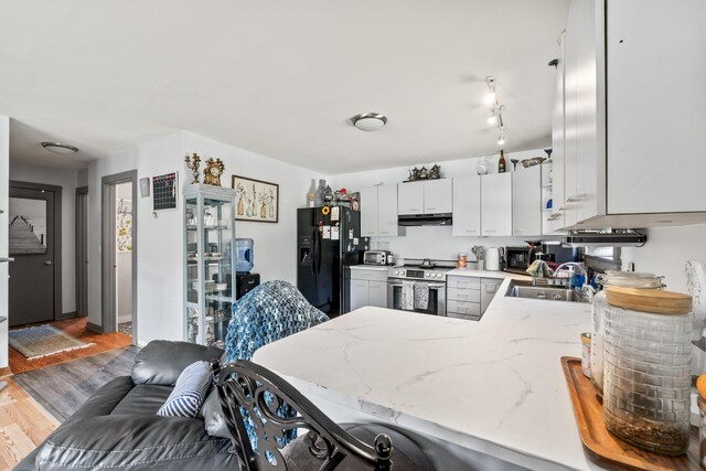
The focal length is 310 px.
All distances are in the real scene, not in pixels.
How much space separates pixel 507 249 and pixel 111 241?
516 centimetres

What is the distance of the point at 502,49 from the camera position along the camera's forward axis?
5.86 ft

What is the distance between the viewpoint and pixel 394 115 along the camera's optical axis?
2750mm

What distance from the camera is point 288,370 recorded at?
0.95 meters

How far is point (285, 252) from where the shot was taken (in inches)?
171

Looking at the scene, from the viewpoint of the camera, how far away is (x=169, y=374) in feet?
6.20

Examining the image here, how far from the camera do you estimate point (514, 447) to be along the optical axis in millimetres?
592

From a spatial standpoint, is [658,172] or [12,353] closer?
[658,172]

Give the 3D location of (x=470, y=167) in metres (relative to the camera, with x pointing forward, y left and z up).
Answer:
(4.18, -1.60, 0.93)

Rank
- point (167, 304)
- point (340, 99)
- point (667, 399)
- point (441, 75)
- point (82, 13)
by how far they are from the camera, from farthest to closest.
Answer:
point (167, 304), point (340, 99), point (441, 75), point (82, 13), point (667, 399)

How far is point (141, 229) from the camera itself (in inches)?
140

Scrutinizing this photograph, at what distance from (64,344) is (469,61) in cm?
507

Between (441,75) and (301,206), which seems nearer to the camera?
(441,75)

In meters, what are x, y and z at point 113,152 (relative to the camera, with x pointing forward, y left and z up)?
(3.85, 3.01, 1.04)

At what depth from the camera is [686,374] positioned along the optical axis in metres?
0.53

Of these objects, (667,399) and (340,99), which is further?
(340,99)

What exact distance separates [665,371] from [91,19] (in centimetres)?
252

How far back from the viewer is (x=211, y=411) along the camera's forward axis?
1187 mm

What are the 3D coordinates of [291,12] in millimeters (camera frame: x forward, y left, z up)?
(1517, 303, 1101)

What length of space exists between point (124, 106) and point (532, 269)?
375 cm

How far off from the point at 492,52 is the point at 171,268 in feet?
11.1

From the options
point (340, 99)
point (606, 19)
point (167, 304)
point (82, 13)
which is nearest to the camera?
point (606, 19)

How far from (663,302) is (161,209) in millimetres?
3840
